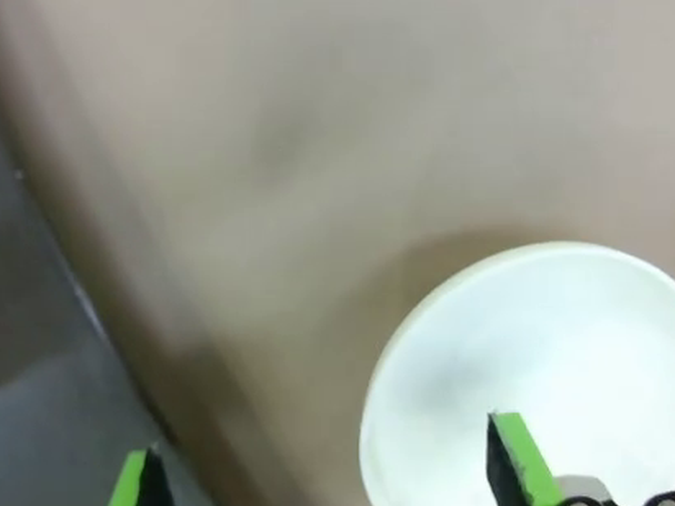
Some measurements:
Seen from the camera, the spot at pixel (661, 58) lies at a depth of 19.4 centimetres.
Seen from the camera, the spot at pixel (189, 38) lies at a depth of 17.7 centimetres.
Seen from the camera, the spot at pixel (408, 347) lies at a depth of 16.6 centimetres.
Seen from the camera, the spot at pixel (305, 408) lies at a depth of 21.1 centimetres.
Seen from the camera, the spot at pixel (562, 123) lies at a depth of 19.6 centimetres.
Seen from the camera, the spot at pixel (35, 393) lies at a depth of 19.6 centimetres.
